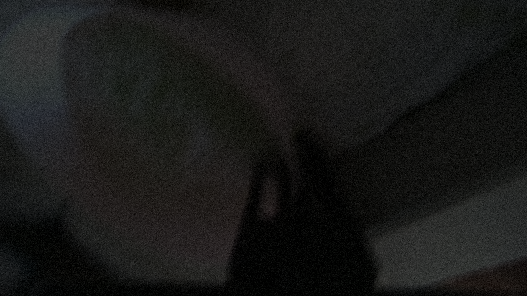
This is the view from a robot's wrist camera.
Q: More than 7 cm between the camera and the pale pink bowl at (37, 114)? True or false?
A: true
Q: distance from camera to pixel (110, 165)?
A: 14.3 cm
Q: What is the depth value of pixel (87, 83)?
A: 12.3 cm
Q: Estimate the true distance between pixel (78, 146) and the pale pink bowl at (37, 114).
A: 2.2 cm
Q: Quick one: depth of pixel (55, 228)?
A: 44.5 cm
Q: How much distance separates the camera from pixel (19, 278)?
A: 36.9 cm
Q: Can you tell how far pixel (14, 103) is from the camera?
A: 10.7 cm
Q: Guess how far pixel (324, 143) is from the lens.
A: 49.9 cm
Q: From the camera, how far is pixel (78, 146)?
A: 13.2 cm
